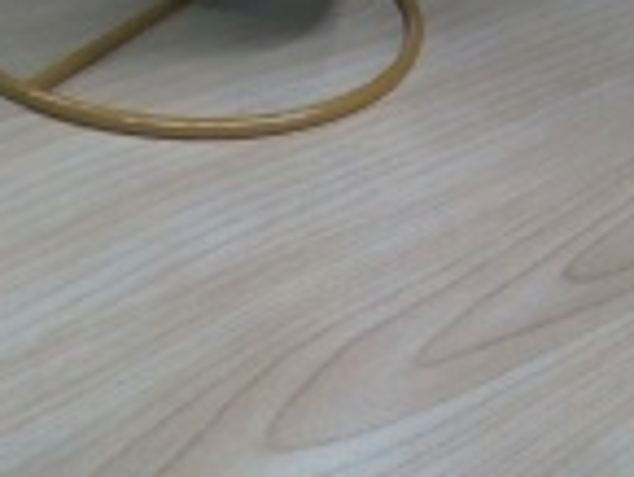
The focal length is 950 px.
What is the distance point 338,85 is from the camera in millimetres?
284

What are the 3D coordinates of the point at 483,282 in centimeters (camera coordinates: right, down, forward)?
(3.9, 1.0, 22.6)

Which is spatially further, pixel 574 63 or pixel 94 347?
pixel 574 63

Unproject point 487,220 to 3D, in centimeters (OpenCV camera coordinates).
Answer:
(4.4, -0.5, 24.4)

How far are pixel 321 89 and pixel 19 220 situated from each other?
101 mm

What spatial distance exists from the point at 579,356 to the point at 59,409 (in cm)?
11.0

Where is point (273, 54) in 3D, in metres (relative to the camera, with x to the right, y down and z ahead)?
(-0.014, -0.057, 0.292)

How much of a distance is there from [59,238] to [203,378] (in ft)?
0.17

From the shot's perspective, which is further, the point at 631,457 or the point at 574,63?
the point at 574,63

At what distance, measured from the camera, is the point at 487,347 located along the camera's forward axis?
8.24 inches

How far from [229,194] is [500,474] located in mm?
95

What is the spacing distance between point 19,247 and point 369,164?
9.4 centimetres

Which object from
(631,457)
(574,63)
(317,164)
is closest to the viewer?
(631,457)

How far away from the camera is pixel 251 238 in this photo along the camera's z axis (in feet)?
0.74

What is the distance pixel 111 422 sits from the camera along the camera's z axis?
182 mm

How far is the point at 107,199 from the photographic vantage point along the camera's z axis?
0.757 ft

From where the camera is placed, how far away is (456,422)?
193 mm

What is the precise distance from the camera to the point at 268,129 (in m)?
0.26

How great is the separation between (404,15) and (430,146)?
0.250 feet

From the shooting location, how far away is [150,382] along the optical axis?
191 millimetres

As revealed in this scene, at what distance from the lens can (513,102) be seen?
290 millimetres

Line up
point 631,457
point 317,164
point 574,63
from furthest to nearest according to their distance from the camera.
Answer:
point 574,63
point 317,164
point 631,457
